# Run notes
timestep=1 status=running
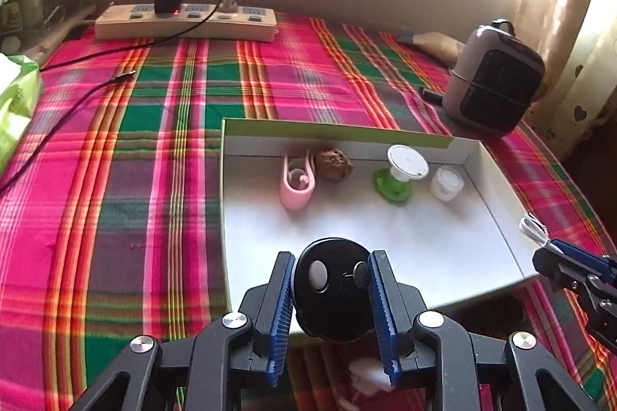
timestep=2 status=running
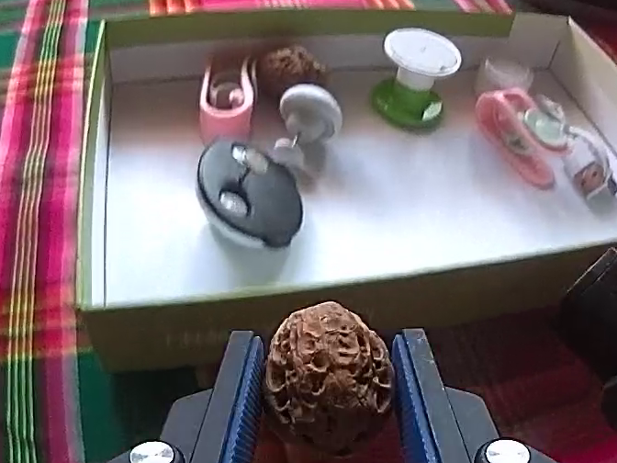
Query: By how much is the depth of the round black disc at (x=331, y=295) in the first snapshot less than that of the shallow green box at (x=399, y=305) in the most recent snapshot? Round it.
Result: 2 inches
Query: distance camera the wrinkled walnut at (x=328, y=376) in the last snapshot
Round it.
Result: 4 inches
